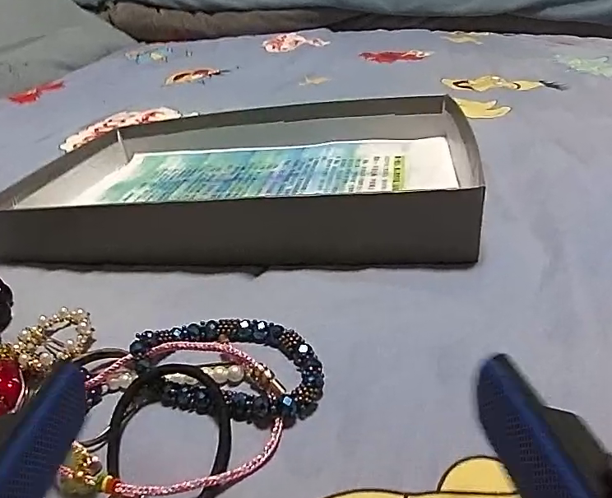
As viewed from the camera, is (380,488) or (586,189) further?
(586,189)

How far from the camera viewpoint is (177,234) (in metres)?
0.240

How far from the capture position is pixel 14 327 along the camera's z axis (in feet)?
0.714

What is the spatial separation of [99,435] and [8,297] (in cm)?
12.0

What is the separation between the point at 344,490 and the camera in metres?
0.135

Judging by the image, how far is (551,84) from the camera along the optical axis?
0.550m

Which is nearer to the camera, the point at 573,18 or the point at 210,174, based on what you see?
the point at 210,174

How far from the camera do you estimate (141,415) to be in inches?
6.29

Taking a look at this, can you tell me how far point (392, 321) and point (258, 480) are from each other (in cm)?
8.2

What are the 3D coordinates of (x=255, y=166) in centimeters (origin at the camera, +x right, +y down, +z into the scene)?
(-3.8, -6.2, 37.6)

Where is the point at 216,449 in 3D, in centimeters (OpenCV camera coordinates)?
(-2.6, 6.1, 14.4)

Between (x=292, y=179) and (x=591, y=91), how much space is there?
16.09 inches

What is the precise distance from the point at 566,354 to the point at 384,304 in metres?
0.075

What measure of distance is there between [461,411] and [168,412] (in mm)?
96

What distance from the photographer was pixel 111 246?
25.3cm

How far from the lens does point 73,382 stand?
10.1 cm

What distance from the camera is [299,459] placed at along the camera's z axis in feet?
0.474

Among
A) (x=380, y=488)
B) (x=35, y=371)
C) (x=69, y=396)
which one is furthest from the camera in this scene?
(x=35, y=371)

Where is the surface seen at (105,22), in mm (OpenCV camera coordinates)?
(-569, -647, 1268)

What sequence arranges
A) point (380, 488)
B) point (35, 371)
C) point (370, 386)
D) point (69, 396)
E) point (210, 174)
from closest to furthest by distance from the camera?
point (69, 396)
point (380, 488)
point (370, 386)
point (35, 371)
point (210, 174)

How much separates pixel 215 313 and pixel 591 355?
15.1cm

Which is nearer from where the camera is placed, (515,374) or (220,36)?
(515,374)

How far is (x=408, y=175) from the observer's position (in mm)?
321
